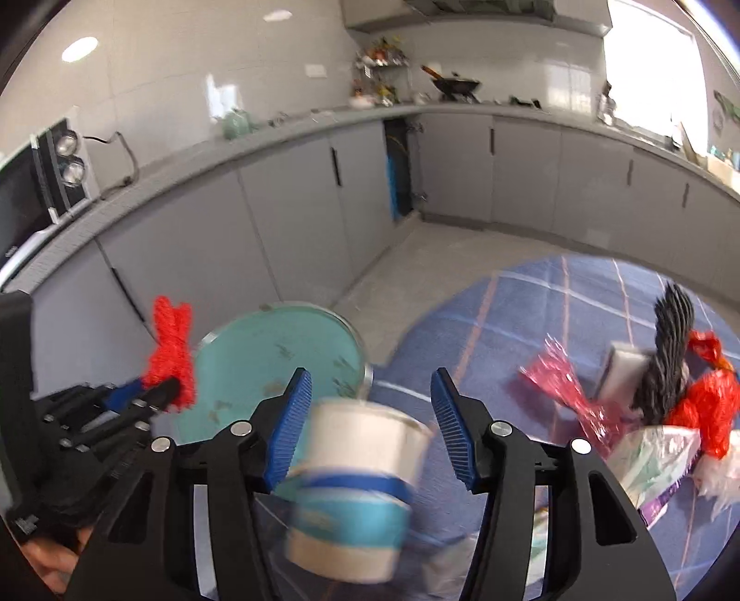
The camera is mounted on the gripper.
Is it pixel (285, 117) or the pink wrapper that's farther from the camera? -> Pixel (285, 117) is the more distant one.
